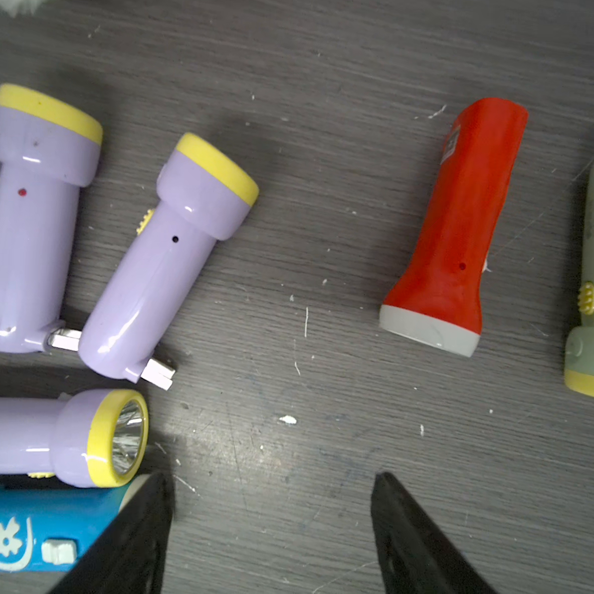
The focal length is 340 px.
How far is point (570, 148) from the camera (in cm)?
19.3
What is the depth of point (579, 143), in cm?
19.3
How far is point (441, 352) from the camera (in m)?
0.200
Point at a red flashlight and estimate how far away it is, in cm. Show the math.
Location: (432, 304)
Opposite edges: (423, 343), (504, 100)
Size in pixels = √((504 - 423)² + (343 - 100)²) = 256 px
Physical size ≈ 11.5 cm
Distance from the camera = focal length · physical size / size in pixels = 340 · 11.5 / 256 = 15.3 cm
